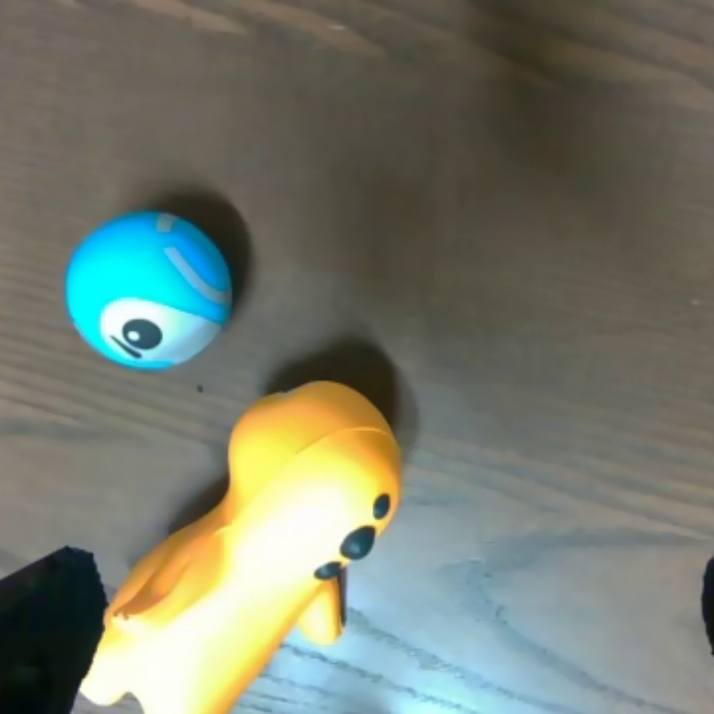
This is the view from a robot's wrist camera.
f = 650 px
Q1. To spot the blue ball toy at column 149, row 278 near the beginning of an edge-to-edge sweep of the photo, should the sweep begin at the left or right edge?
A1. left

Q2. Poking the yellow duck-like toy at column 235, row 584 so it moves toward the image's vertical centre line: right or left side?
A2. left

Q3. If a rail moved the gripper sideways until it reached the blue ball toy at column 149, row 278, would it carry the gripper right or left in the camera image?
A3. left

